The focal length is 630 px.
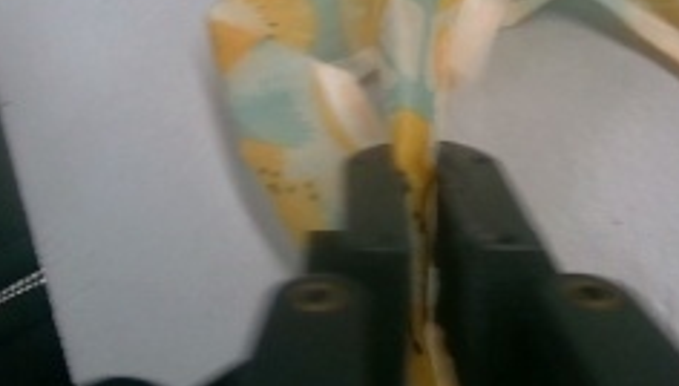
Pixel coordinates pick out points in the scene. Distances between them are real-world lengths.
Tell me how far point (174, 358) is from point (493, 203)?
0.308 feet

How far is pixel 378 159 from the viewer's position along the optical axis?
0.104 metres

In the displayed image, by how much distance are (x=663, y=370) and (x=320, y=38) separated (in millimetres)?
126

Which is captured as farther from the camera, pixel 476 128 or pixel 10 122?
pixel 10 122

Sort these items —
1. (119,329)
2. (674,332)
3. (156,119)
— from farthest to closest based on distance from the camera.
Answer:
1. (156,119)
2. (119,329)
3. (674,332)

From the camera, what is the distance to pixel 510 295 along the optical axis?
77 mm

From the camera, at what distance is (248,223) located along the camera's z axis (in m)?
0.159

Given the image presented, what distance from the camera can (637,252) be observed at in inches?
5.47

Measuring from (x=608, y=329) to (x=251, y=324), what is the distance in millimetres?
99

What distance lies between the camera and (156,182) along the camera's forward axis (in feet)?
0.546

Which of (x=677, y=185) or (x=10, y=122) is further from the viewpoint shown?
(x=10, y=122)

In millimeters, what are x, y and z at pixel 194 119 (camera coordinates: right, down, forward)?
(-40, -20, 172)

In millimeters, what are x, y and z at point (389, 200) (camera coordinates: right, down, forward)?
(7, 1, 90)

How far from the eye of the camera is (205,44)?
0.181 m

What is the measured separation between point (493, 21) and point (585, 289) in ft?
0.322

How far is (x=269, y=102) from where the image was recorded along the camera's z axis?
6.13 inches

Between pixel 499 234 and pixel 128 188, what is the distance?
0.116 meters

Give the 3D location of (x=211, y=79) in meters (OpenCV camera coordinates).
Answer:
(-0.036, -0.032, 0.176)

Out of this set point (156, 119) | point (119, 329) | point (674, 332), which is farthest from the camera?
point (156, 119)

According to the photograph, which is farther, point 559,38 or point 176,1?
point 176,1

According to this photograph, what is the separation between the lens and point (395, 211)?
87 mm

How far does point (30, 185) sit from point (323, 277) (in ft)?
0.421

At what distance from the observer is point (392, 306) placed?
77 millimetres
